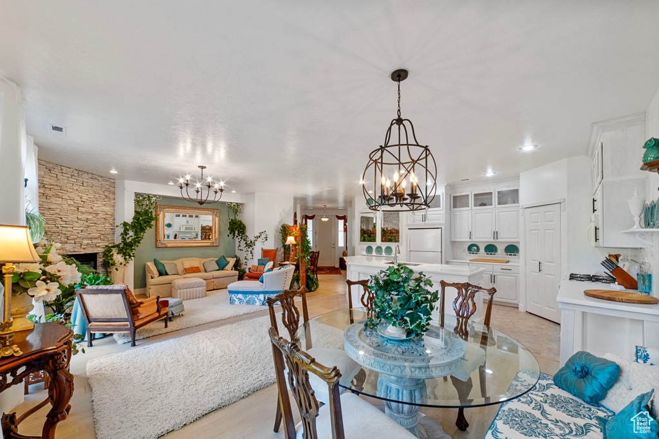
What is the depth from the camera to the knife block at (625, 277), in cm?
280.7
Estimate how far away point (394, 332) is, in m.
1.848
